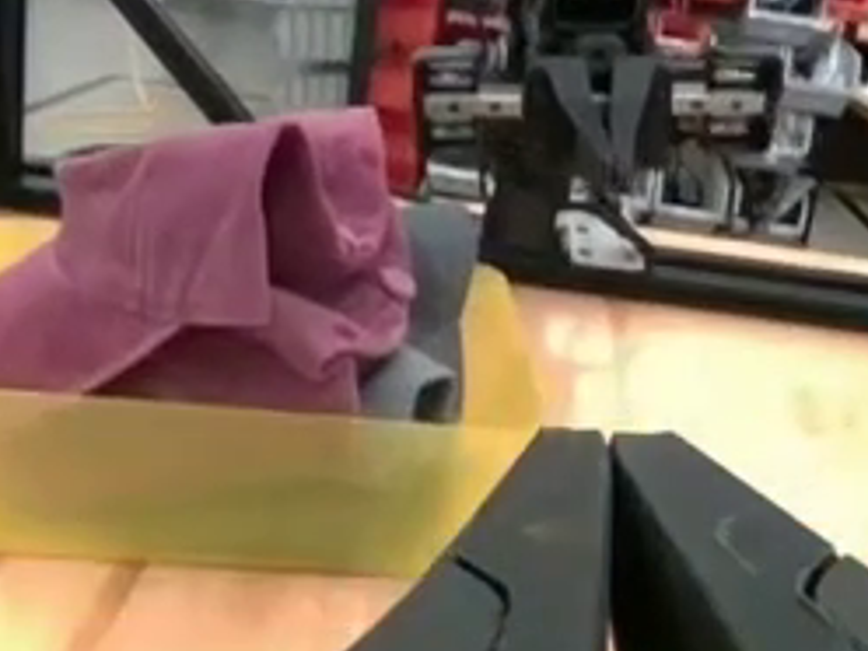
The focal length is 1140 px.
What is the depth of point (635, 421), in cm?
55.5
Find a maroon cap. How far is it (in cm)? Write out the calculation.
Location: (218, 288)
Endpoints: (164, 141), (164, 397)
Apparent size = 397 - 141 = 256 px
Actual size ≈ 8.7 cm
Distance = focal length × actual size / apparent size = 1140 × 8.7 / 256 = 38.7 cm
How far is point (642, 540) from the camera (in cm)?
8.2
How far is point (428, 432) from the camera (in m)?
0.38
